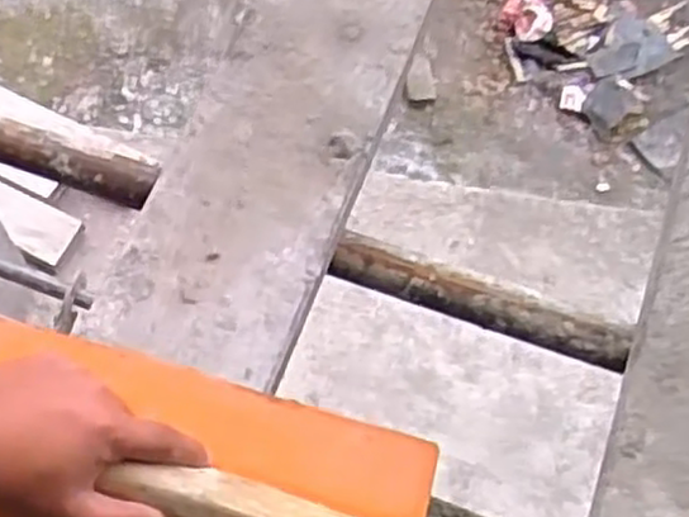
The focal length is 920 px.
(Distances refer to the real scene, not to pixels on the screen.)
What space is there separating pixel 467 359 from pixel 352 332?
0.29m

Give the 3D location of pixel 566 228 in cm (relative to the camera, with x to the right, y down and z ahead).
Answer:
(61.1, -8.7, 265.0)

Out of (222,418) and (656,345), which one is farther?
(656,345)

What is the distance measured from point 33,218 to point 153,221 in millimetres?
1871

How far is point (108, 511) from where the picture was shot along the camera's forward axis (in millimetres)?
532

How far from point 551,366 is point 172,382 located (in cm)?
184.0

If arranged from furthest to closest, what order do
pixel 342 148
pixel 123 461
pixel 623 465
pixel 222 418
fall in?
pixel 342 148 > pixel 623 465 > pixel 222 418 > pixel 123 461

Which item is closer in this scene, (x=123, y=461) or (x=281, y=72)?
(x=123, y=461)

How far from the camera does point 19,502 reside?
0.51 meters

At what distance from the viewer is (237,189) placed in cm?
73.2

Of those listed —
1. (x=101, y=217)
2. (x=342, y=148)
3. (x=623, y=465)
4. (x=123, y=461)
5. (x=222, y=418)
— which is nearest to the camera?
(x=123, y=461)

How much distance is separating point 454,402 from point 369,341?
10.18 inches

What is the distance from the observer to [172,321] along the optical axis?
2.240 ft

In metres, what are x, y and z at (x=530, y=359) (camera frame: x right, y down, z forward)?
(0.447, 0.243, 2.339)

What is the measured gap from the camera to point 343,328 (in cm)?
232.3

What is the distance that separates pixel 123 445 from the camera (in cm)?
52.2

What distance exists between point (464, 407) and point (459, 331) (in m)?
0.19

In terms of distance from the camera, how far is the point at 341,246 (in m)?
0.76

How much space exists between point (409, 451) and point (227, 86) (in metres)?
0.34

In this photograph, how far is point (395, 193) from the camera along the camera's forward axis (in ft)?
8.72

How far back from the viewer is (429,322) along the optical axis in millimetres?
2338

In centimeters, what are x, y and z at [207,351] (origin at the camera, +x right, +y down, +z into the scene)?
(-10.2, 6.9, 67.6)

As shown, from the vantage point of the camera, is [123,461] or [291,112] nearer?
[123,461]
